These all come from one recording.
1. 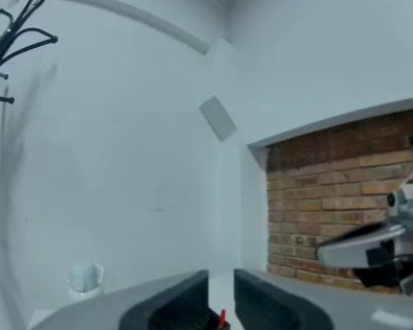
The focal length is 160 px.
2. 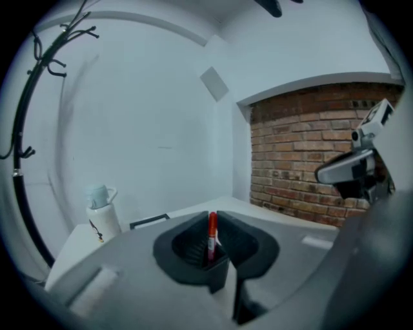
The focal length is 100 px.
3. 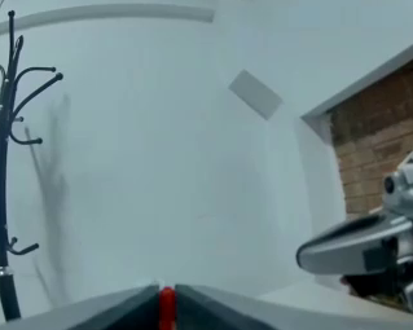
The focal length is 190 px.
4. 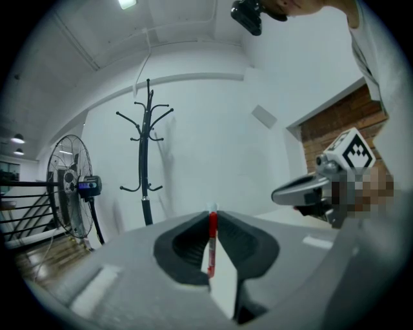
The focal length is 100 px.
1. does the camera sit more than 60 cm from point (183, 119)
yes
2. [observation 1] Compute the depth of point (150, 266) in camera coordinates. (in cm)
roughly 52.6 cm
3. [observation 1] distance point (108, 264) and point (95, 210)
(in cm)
roughly 20.0 cm
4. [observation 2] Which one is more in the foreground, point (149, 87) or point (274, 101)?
point (149, 87)
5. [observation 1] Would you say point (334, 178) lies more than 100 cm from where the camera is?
no
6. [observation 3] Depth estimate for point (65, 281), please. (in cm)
roughly 47.5 cm
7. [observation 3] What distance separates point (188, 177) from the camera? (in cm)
roughly 72.5 cm
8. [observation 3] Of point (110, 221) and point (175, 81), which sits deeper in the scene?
point (175, 81)
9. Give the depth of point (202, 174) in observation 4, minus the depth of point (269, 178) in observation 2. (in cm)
14.4 cm
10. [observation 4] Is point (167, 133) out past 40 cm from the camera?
yes
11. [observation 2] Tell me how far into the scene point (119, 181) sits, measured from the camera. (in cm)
roughly 34.4 cm
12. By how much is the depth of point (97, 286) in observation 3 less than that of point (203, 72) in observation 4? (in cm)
28.0 cm
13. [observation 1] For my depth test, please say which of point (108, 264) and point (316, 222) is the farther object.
point (316, 222)
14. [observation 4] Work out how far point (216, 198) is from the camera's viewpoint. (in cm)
roughly 70.9 cm
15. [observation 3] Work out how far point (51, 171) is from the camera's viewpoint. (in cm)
roughly 55.2 cm
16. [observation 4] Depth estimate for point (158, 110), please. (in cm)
roughly 77.5 cm
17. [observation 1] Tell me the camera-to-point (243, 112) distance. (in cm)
roughly 84.9 cm
